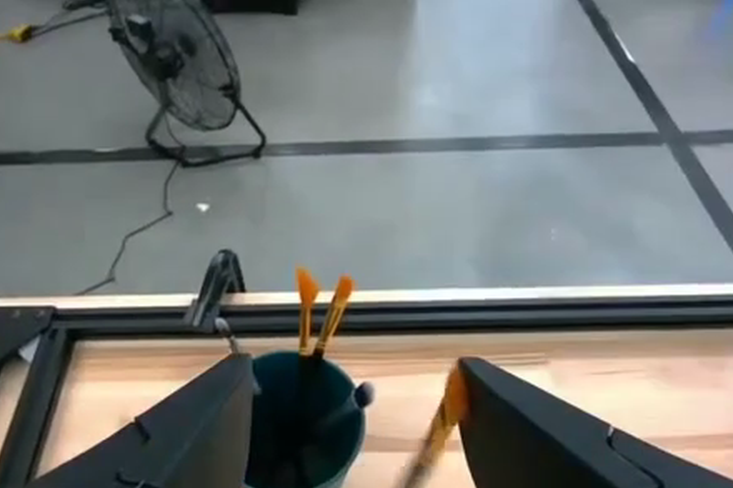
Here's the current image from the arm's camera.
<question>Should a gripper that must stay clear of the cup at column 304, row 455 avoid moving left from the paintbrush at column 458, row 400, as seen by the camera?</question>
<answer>Yes</answer>
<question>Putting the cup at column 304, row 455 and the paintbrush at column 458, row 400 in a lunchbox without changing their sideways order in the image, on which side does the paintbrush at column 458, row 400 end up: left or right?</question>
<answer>Right</answer>
